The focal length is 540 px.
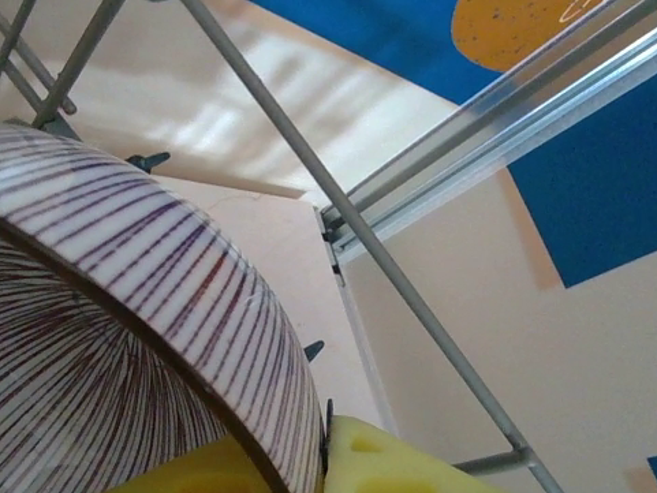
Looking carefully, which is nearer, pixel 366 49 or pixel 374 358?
pixel 366 49

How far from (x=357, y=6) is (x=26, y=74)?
15.8 centimetres

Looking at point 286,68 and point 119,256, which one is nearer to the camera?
point 119,256

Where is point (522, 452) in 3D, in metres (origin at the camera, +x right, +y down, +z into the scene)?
(0.059, 0.063, 0.164)

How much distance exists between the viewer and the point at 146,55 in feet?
0.84

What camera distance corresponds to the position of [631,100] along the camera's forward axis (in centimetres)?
34.4

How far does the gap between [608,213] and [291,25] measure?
0.23 m

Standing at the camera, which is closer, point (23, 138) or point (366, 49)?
point (23, 138)

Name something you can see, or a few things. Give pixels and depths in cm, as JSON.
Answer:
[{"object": "brown-striped bowl", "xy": [71, 339], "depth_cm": 12.3}]

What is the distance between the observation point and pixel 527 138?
379mm

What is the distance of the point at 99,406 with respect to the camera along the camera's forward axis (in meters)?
0.12

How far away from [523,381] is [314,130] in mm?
224

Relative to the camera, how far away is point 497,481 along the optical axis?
0.38 m

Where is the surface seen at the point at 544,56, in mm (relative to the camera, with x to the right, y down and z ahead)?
(137, -121, 349)

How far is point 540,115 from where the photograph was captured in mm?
363

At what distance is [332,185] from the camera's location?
15.6 centimetres

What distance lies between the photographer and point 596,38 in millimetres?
331

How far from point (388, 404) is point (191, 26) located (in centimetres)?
32.0
